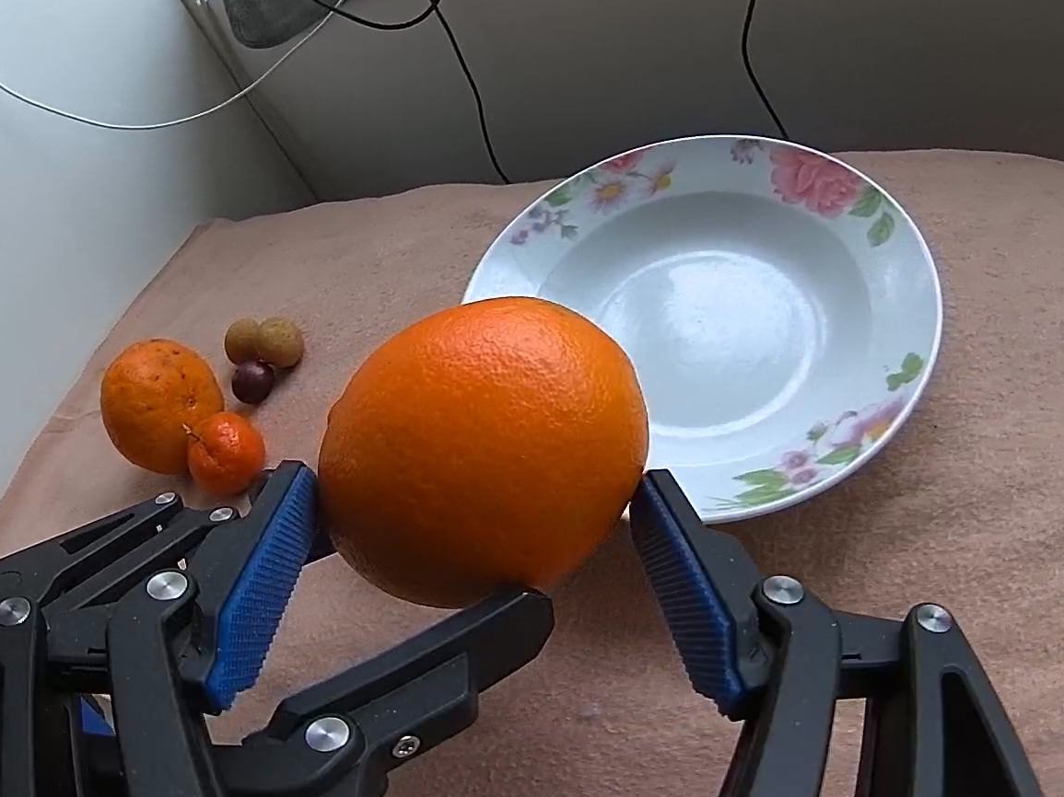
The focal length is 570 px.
Operator: If a point cloud filter discards everything nearer than a cutoff distance, which of the dark fruit located at [252, 381] or the big round orange located at [488, 444] could survive while the other is cut?
Robot: the dark fruit
Operator: If objects are stored in an array ordered by image column, with index 0 at the left, which gets the last index: the big round orange located at [488, 444] or the dark fruit located at [252, 381]?
Robot: the big round orange
Operator: Reading the image from its left edge, does the dark fruit located at [252, 381] come later than the big round orange located at [488, 444]?
Robot: no
Operator: Dragging both straight at the camera, does the dark fruit located at [252, 381] reach it before the big round orange located at [488, 444]?
Robot: no
